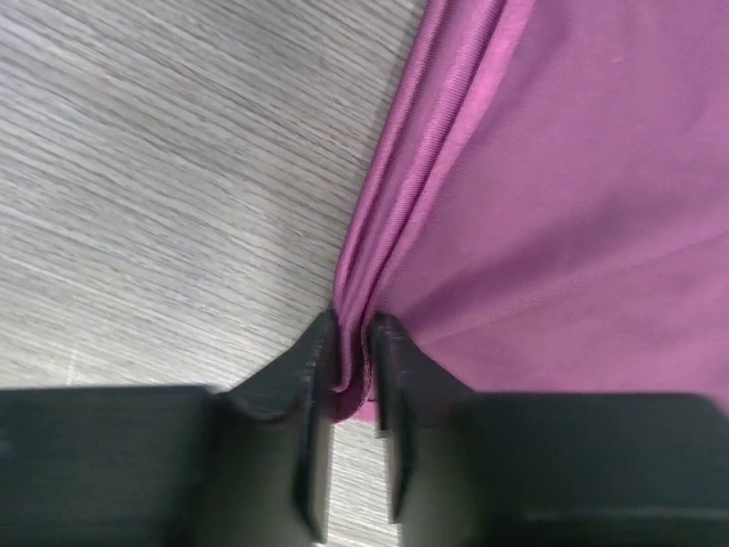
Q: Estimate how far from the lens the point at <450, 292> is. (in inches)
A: About 5.6 in.
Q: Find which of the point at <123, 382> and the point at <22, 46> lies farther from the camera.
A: The point at <123, 382>.
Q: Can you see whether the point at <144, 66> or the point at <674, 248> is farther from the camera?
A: The point at <674, 248>.
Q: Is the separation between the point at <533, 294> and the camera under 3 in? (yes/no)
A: No.
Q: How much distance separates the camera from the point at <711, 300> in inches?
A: About 5.9 in.
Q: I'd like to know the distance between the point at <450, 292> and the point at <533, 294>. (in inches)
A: About 1.1 in.
